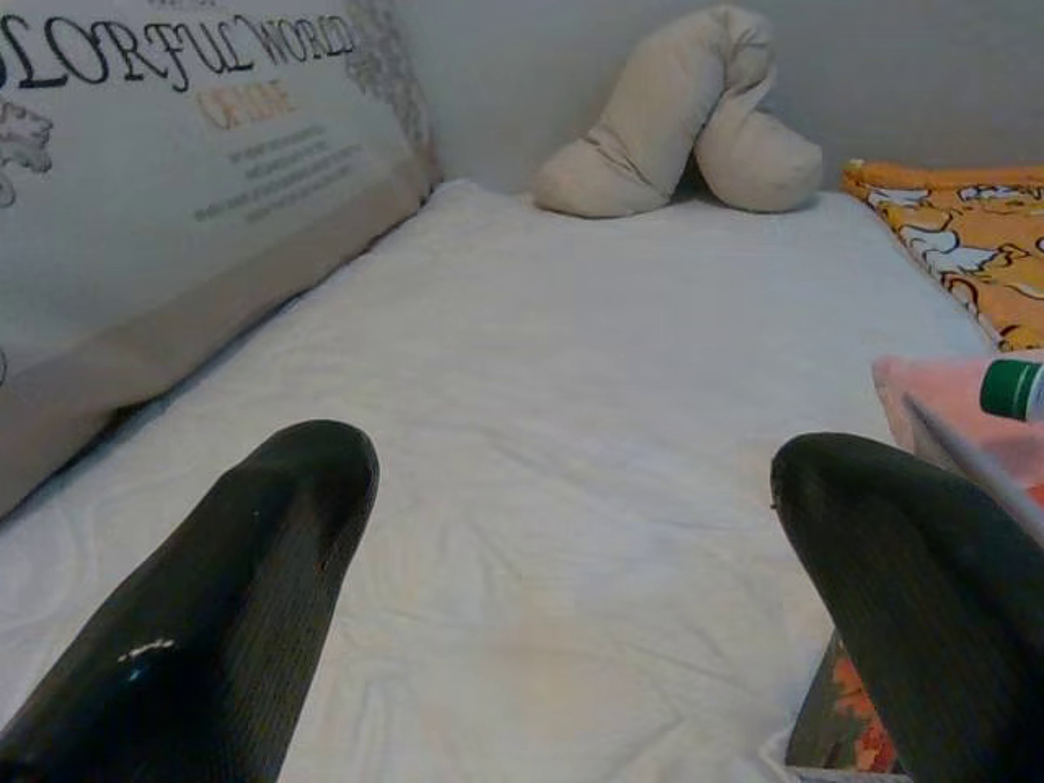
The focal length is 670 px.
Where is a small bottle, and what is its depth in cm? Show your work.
Pixel: (1013, 384)
Edge pixels: (1012, 359), (1012, 418)
Span in pixels = 418 - 359 = 59 px
Real span ≈ 2.8 cm
Distance from the camera = focal length * real span / span in pixels = 670 * 2.8 / 59 = 31.8 cm
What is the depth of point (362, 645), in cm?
37.6
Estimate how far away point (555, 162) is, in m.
1.100
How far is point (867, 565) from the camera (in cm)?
8.0
